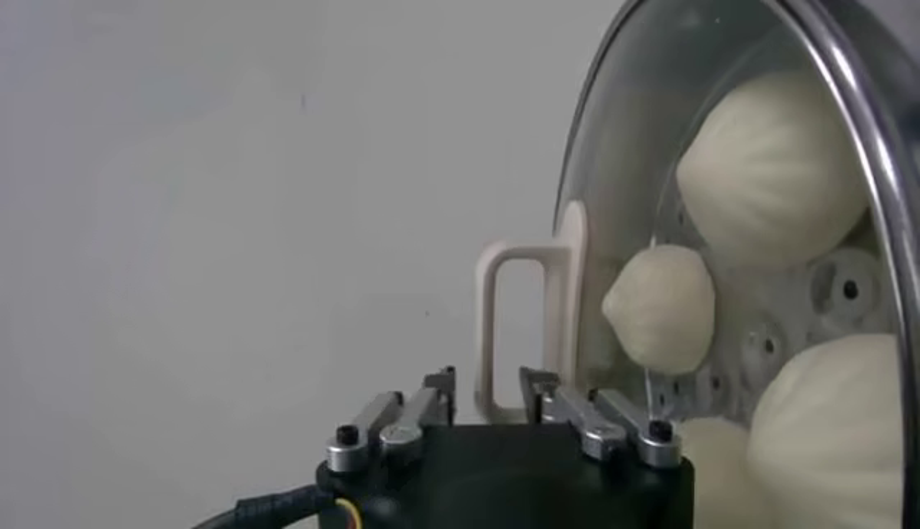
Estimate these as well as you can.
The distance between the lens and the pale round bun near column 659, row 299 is 0.263 m.
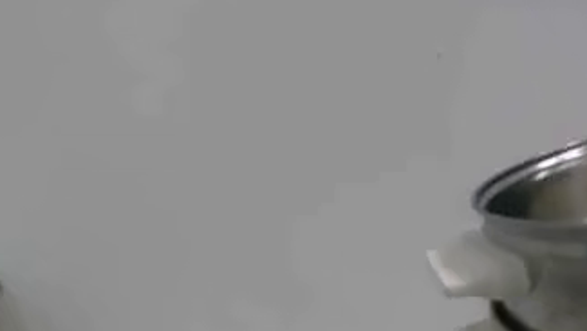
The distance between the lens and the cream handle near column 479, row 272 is 0.328 m.
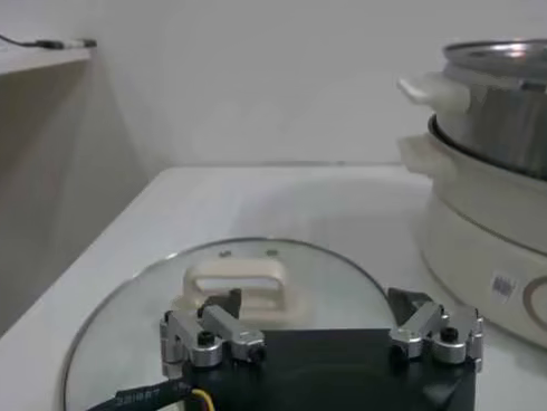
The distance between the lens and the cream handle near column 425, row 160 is 0.325 m.
